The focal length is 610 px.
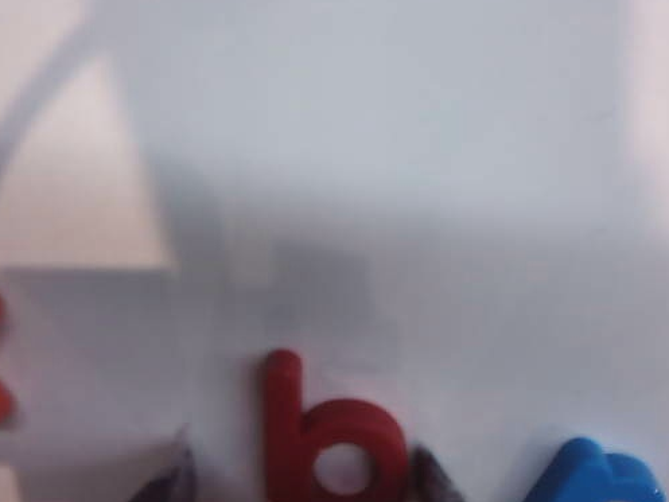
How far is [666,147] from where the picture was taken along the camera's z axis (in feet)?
0.269

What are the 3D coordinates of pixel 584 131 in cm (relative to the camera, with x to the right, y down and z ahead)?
(3.4, -1.6, 8.2)

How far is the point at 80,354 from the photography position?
0.323ft

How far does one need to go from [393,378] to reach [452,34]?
5.3 centimetres

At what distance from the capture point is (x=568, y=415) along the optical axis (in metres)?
0.099

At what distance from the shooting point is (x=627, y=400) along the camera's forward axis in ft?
0.318

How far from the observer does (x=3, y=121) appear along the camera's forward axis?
8.5cm

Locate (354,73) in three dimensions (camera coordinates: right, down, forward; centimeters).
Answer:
(0.3, -2.4, 8.0)

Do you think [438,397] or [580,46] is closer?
[580,46]

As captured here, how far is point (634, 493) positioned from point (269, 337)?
0.205ft

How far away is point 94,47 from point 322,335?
0.051m

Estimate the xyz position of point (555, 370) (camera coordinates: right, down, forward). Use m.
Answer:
(0.035, 0.019, 0.096)

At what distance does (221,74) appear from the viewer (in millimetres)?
81

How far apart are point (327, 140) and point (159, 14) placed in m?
0.027

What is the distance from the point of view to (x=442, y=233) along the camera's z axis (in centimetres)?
8.8

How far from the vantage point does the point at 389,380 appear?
98 mm

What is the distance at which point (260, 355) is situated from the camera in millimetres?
97

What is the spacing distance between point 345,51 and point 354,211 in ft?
0.073
